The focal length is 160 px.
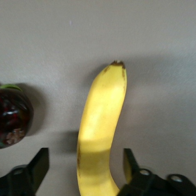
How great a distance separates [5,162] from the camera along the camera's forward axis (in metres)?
0.193

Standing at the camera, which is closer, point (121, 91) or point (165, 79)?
point (121, 91)

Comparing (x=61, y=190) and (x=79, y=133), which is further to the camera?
(x=61, y=190)

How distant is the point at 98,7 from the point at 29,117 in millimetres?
136

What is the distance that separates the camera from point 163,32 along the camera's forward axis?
17.2 centimetres

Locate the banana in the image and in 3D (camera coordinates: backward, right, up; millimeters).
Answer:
(103, 118), at (-147, 5, -19)

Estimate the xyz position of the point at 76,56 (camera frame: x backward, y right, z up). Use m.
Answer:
(-0.177, -0.024, 0.046)

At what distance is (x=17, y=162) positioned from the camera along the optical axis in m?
0.192

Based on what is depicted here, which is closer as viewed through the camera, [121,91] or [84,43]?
[121,91]

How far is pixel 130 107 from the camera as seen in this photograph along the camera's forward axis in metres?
0.182

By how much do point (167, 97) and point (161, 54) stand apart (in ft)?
0.161

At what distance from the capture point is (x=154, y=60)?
6.93 inches

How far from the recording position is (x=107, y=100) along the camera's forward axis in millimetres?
146

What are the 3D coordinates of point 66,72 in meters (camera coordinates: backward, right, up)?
(-0.179, -0.035, 0.029)

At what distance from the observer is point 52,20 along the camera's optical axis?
0.569ft

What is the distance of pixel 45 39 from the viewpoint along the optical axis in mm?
176

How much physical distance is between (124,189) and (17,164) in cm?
16.0

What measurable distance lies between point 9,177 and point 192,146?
0.619ft
